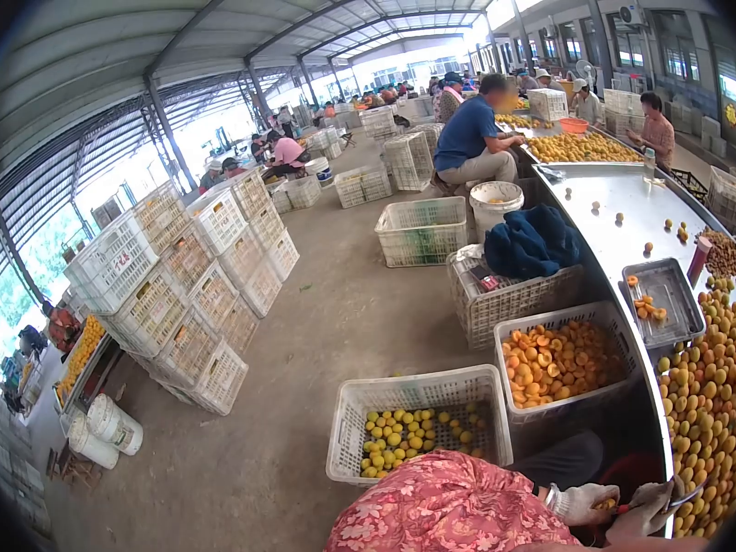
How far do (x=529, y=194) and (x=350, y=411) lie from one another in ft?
5.639

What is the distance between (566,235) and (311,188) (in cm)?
261.2

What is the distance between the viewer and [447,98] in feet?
7.774

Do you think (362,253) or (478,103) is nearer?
(478,103)

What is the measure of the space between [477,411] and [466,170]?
1.401 meters

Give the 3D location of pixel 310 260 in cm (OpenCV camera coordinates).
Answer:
(-43.5, -11.7, 210.4)

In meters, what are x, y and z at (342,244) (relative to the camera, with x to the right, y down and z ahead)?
(-0.192, -0.238, 2.109)

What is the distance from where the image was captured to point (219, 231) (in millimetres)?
1436

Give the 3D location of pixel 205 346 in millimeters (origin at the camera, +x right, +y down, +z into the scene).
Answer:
(-796, 344, 1181)

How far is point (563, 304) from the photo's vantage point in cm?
98.4

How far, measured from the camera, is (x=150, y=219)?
3.300 ft

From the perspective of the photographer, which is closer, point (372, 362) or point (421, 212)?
point (372, 362)

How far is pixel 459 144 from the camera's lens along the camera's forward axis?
1610 mm

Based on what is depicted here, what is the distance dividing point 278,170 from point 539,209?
3208mm

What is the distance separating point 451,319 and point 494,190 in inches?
32.27

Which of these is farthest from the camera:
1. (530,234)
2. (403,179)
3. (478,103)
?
(403,179)

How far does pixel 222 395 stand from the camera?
121.4cm

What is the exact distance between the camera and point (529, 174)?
1762mm

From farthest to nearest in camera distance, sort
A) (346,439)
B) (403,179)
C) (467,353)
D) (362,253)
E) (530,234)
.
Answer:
(403,179) > (362,253) > (467,353) > (530,234) > (346,439)

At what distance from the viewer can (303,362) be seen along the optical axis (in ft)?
4.536

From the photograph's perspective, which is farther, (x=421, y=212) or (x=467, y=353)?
(x=421, y=212)

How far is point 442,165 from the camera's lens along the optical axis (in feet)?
5.472

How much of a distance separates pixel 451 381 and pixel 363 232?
4.781 ft
